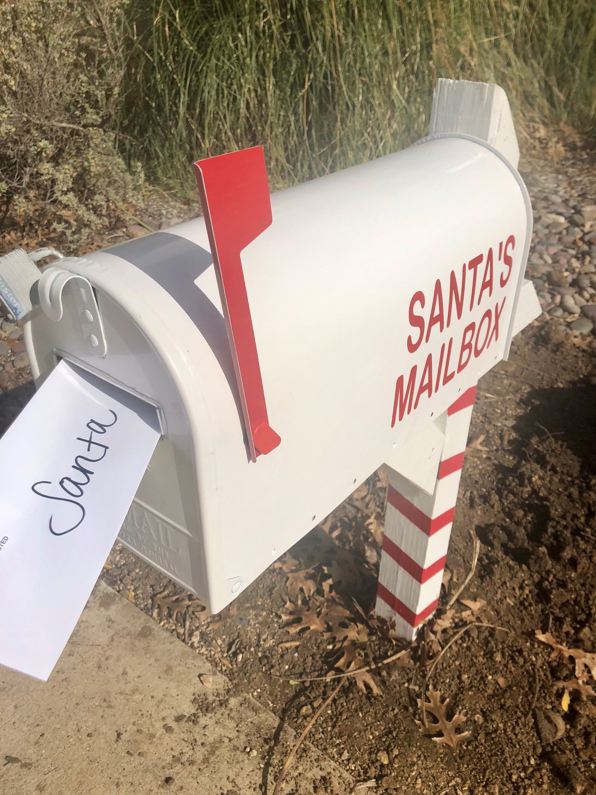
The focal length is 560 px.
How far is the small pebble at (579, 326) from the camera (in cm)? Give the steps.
Edge pixels: (570, 322), (592, 328)
Physical size ≈ 14.3 cm
Size in pixels = sqrt((592 - 570)^2 + (328 - 322)^2) = 23 px
Distance from the camera = focal length * physical size / size in pixels = 560 * 14.3 / 23 = 348.2 cm
